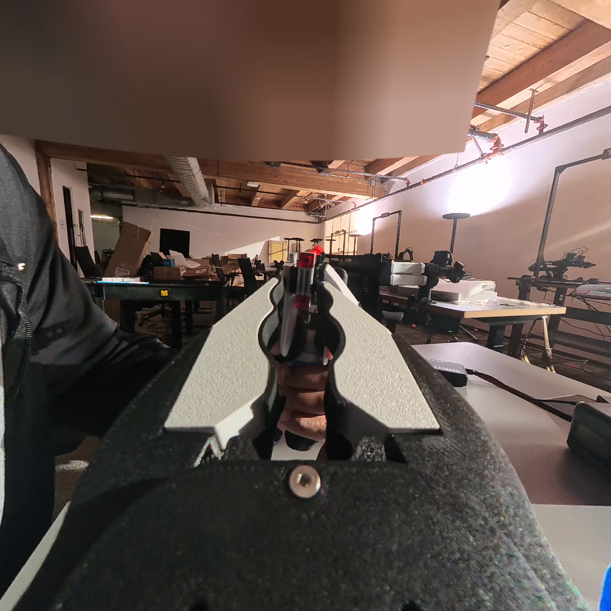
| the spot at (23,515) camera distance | 216 mm. |
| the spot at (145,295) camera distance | 1660 mm. |
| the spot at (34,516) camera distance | 227 mm. |
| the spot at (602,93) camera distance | 2831 mm. |
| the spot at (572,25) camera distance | 2562 mm. |
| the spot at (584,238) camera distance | 2870 mm. |
